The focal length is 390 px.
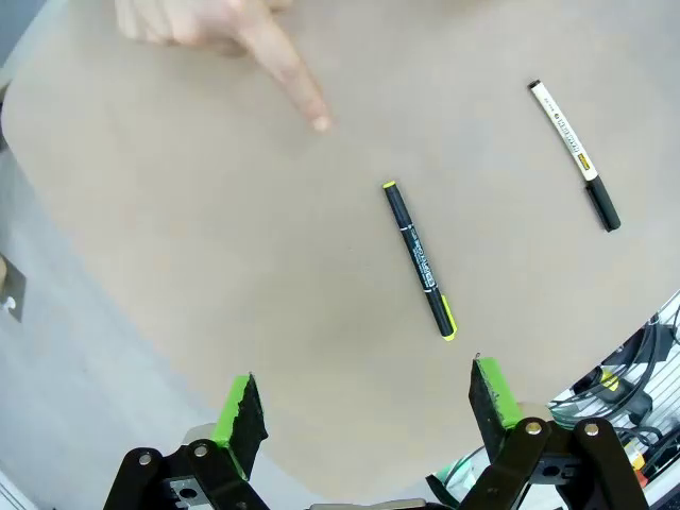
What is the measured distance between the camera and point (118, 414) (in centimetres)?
151.0

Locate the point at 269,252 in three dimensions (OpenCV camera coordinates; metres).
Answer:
(-0.053, -0.005, 0.293)

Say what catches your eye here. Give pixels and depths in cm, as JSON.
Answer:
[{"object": "white-and-black pen", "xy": [573, 153], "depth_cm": 25.1}]

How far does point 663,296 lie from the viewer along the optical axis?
283 mm

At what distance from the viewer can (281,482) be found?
4.680 ft

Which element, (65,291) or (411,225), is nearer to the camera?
(411,225)

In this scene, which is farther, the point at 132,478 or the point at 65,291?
the point at 65,291

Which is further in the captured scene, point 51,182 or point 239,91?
point 51,182

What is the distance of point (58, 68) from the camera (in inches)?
10.13

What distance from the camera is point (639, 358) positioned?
16.89 inches

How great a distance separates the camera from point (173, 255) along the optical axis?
0.299 m

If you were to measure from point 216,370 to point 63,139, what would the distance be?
25.8 cm

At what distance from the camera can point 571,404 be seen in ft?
1.491

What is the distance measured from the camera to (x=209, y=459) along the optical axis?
0.089m

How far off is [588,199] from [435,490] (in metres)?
0.481

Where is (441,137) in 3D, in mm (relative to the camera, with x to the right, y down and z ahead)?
(74, -87, 261)

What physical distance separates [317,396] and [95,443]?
200.6 centimetres

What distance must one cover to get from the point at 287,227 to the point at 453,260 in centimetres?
12.9
